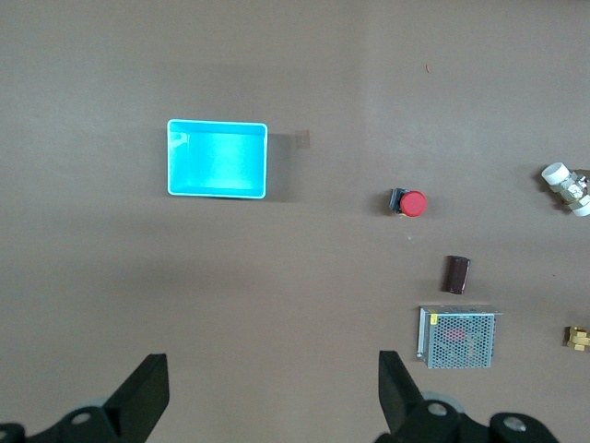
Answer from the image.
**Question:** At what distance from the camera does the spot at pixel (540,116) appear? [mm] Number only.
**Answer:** 579

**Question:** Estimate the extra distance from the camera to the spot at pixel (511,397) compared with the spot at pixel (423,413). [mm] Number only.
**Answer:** 552

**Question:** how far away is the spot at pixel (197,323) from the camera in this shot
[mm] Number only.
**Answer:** 627

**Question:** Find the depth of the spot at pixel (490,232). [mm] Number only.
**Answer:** 608

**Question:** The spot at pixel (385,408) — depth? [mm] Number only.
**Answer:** 138

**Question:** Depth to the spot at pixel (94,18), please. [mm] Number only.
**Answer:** 549

